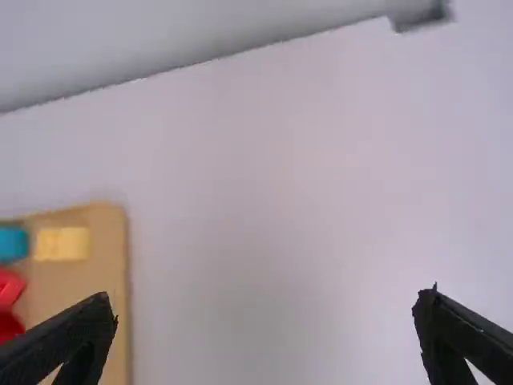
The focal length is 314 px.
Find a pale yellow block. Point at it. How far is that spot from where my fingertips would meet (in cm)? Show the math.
Where the fingertips would meet: at (264, 309), depth: about 9.5 cm
Pale yellow block: at (63, 243), depth: about 31.7 cm
Forward = object depth - fingertip depth = 31.7 - 9.5 = 22.2 cm
Right of the fingertips: about -20.5 cm
Down from the fingertips: about 1.4 cm
Total distance = sqrt(forward^2 + right^2 + down^2) = sqrt(22.2^2 + (-20.5)^2 + 1.4^2) = 30.2 cm
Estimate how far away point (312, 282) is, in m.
0.284
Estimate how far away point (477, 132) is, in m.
0.303
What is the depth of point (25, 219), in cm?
34.3
